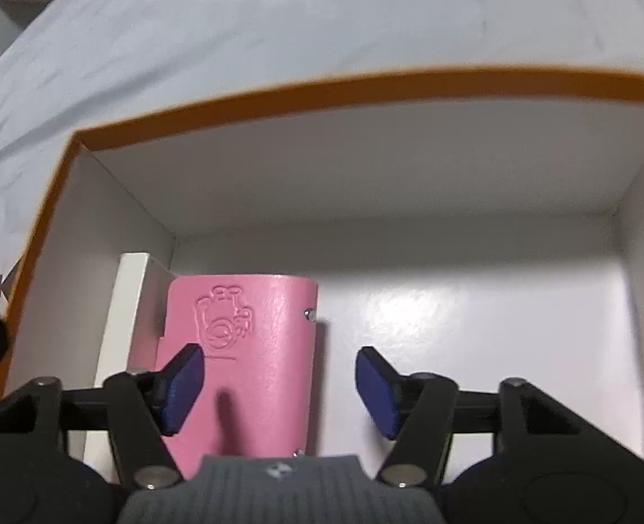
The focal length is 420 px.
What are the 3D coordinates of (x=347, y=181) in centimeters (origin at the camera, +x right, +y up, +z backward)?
(1.1, 3.5, -18.1)

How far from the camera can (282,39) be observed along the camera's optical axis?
32.1 centimetres

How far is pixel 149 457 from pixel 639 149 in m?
0.194

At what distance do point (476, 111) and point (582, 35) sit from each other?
0.846ft

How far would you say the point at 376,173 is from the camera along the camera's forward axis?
173 mm

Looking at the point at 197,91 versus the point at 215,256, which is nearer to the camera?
the point at 215,256

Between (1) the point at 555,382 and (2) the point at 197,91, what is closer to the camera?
(1) the point at 555,382

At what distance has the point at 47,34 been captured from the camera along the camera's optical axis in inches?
20.02

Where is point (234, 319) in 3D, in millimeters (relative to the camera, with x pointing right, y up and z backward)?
(-35, -23, -164)

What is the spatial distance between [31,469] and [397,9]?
38.5 centimetres

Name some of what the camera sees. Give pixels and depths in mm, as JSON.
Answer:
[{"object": "orange box", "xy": [345, 84], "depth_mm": 129}, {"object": "pink wallet", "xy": [252, 360], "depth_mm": 156}]

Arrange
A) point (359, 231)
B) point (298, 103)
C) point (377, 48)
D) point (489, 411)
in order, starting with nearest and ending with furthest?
point (489, 411)
point (298, 103)
point (359, 231)
point (377, 48)

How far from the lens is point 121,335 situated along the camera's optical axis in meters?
0.173

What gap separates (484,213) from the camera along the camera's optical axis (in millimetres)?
197

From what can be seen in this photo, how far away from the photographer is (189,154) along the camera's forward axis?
6.57 inches

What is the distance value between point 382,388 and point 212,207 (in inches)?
5.63

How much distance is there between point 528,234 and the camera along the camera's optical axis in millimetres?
191

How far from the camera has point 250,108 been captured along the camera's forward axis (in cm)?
14.1
